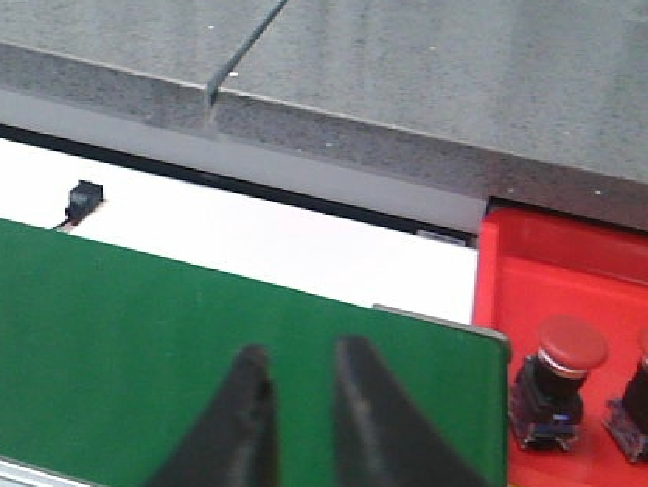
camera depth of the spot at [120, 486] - 33.0cm.
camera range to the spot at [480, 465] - 36.9cm.
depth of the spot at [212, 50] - 61.9cm.
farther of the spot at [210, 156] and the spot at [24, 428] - The spot at [210, 156].
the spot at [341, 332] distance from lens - 42.3cm.
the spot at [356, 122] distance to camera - 56.3cm.
